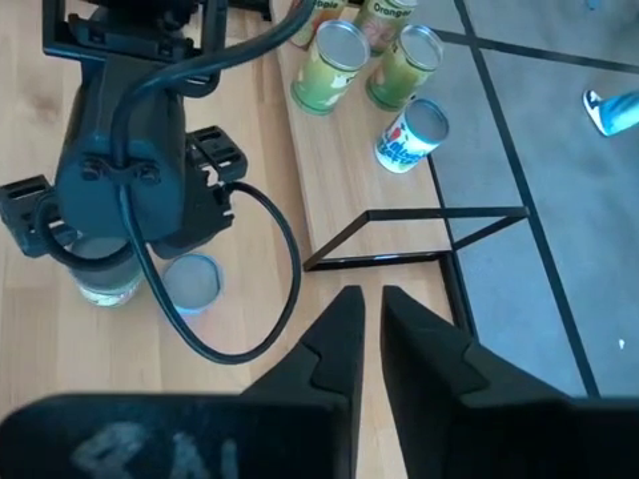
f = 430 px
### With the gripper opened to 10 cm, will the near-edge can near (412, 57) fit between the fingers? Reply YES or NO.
YES

